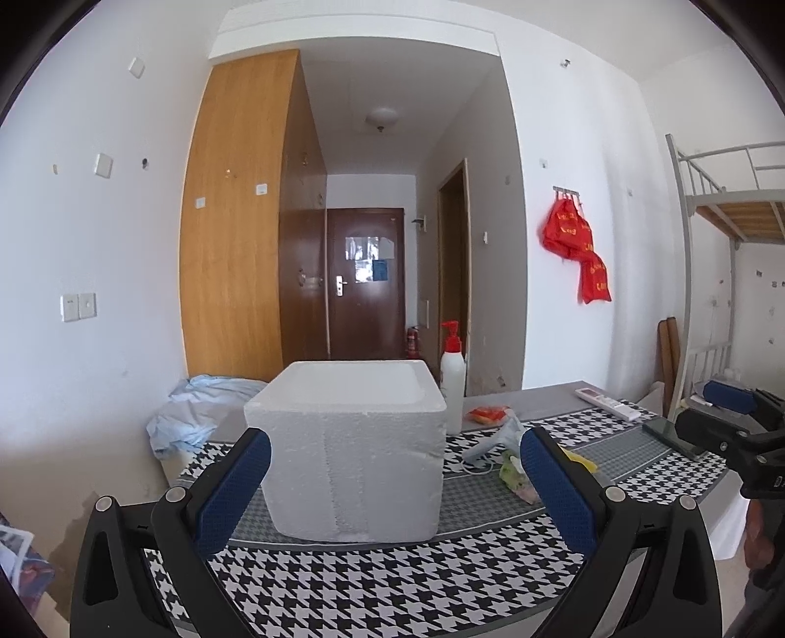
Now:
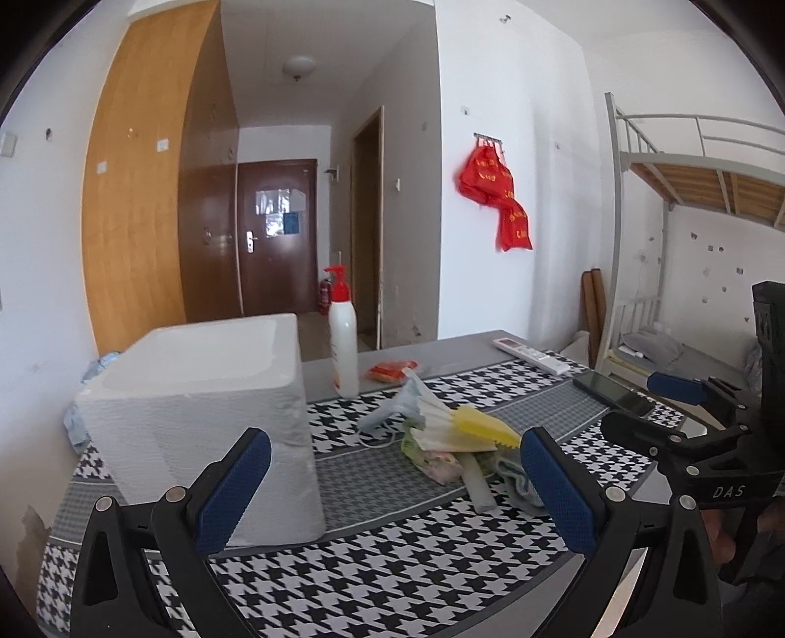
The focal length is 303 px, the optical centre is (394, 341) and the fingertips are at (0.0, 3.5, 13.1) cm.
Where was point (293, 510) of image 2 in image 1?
[423, 508]
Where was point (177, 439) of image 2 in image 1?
[346, 447]
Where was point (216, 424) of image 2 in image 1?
[384, 437]
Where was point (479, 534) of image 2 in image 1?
[557, 541]
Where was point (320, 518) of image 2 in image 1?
[437, 520]
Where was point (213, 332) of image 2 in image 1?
[357, 368]
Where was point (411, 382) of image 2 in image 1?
[512, 420]
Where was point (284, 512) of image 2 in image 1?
[413, 510]
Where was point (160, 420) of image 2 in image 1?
[335, 432]
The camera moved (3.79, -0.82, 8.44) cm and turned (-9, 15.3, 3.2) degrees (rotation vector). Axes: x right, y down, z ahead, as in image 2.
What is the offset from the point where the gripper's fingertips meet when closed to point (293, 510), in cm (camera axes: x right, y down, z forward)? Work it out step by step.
Same point in image 1: (423, 508)
Lens distortion: too large to triangulate
Depth by eye ≈ 19.6 cm
Right of the camera ≈ -7.7 cm
Down from the camera ≈ 12.9 cm
From the fingertips = (right, down, depth) − fingertips = (-7.7, 12.9, 19.6) − (0.0, 3.5, 13.1) = (-7.7, 9.4, 6.5) cm
Between the fingers? no
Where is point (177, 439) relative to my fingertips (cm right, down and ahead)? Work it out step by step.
Same point in image 1: (346, 447)
Lens distortion: too large to triangulate
Depth by eye ≈ 15.0 cm
Right of the camera ≈ -13.9 cm
Down from the camera ≈ 6.3 cm
From the fingertips = (right, down, depth) − fingertips = (-13.9, 6.3, 15.0) − (0.0, 3.5, 13.1) = (-13.9, 2.8, 1.9) cm
Between the fingers? no
